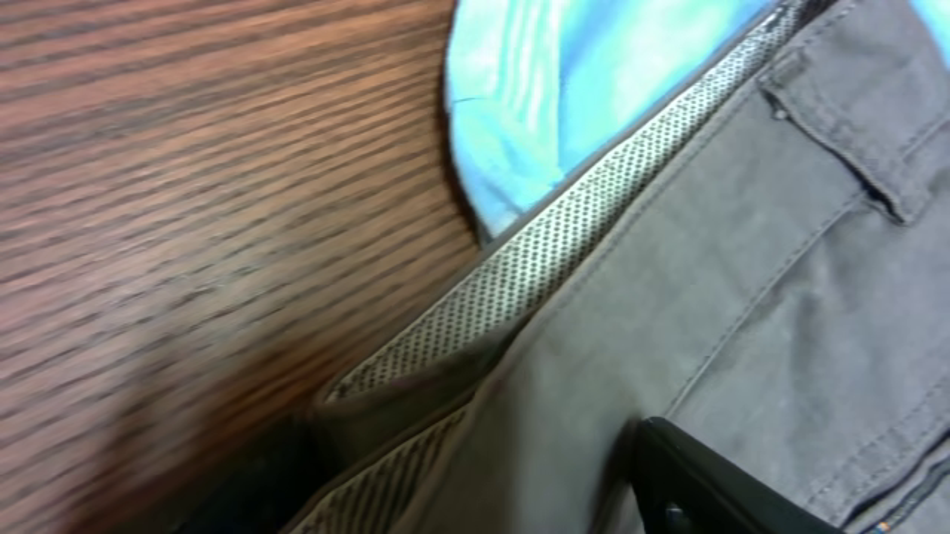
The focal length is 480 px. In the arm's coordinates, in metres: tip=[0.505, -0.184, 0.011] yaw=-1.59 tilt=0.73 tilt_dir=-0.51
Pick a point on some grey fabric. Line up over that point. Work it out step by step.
Grey fabric: at (744, 321)
Going straight down, the gripper lands at: (469, 441)
Gap right in the image ≈ 0.061 m
Gap up in the image ≈ 0.024 m
Image right, in the arm's axes = (cos(yaw), sin(yaw)) = (cos(-1.59), sin(-1.59)) = (-0.019, -1.000)
Image up, in the arm's axes = (-sin(yaw), cos(yaw)) = (1.000, -0.019)
Move = gap right * image right + gap up * image up = 0.061 * (-0.019, -1.000) + 0.024 * (1.000, -0.019) = (0.023, -0.061) m
Goal = tip + move = (0.505, -0.184) + (0.023, -0.061) = (0.528, -0.245) m
Distance to move = sqrt(0.023^2 + (-0.061)^2) = 0.065 m
Lined up already (within 0.02 m)? 0.065 >= 0.02, so no
